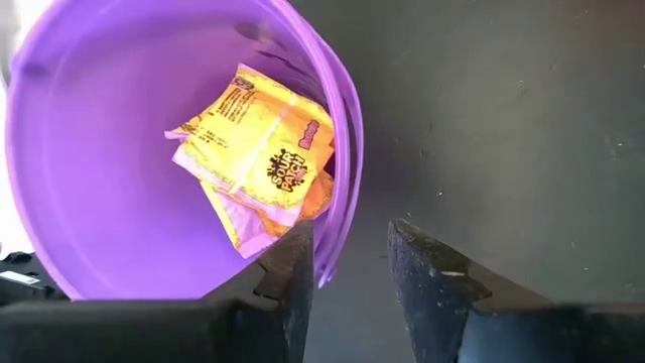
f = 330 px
the yellow Sour Patch packet at (258, 140) left/right of gripper	left
TCP to the yellow Sour Patch packet at (258, 140) along tool axis	0.055 m
the yellow Sour Patch packet at (258, 140) offset above or below gripper aim (wrist camera)	up: 0.019 m
